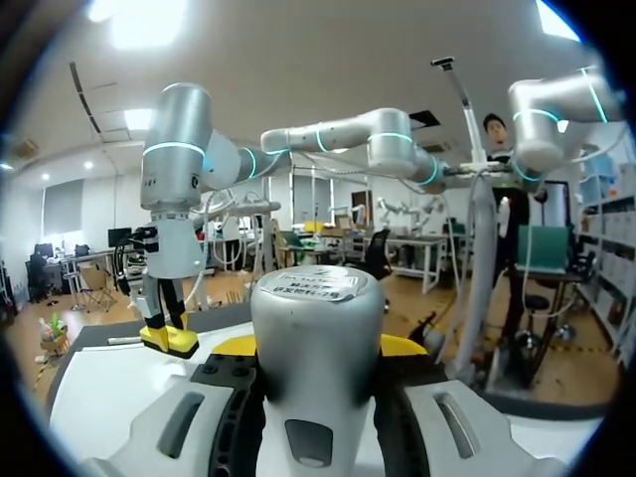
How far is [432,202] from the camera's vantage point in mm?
2871

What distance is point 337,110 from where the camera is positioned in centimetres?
258.0

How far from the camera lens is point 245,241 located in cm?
401.1

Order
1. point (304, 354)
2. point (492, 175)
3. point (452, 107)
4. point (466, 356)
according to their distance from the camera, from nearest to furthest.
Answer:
point (304, 354) < point (492, 175) < point (466, 356) < point (452, 107)

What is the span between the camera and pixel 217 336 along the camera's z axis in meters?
0.40

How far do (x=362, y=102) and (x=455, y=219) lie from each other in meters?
3.18

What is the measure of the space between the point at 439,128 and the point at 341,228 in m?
2.75

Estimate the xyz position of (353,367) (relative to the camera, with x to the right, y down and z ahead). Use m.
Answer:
(0.011, 0.043, 0.066)

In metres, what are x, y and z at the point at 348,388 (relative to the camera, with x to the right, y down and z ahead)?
(0.009, 0.053, 0.066)

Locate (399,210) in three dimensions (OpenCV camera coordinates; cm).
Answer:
(135.8, -63.7, 352.1)

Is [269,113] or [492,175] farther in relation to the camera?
[269,113]

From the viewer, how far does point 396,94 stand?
80.45 inches

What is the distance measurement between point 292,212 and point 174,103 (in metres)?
4.94

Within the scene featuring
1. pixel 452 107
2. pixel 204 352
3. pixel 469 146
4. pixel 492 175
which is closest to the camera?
pixel 204 352

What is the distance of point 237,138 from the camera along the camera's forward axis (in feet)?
10.71

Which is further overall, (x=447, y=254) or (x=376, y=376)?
(x=447, y=254)

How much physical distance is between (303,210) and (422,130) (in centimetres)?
328.9

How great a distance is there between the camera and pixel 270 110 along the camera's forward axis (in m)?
2.49

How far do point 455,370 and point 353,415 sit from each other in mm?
1082

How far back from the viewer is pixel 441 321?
1.75 meters

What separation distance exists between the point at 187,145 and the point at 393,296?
2803 mm

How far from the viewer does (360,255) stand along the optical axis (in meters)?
4.45

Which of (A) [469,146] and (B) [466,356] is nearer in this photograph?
(B) [466,356]
